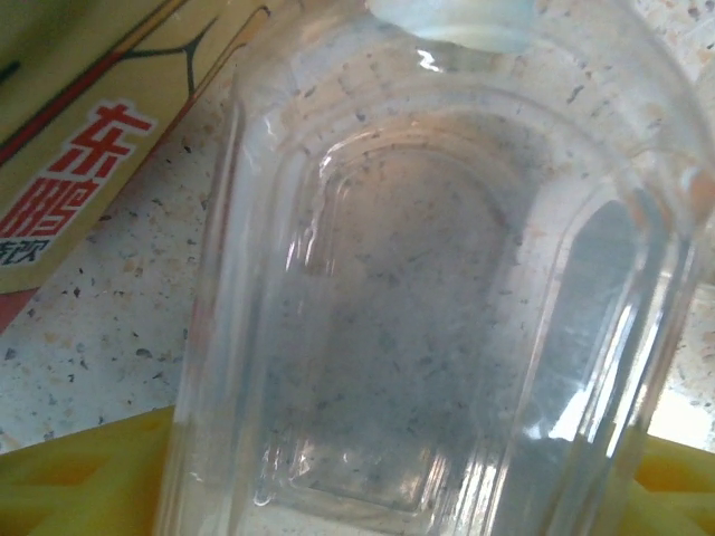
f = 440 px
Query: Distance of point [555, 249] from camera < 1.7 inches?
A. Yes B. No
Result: B. No
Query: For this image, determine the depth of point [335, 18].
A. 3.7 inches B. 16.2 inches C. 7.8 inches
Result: A. 3.7 inches
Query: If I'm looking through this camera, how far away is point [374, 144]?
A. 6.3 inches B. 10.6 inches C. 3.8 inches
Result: C. 3.8 inches
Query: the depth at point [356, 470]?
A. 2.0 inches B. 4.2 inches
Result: B. 4.2 inches
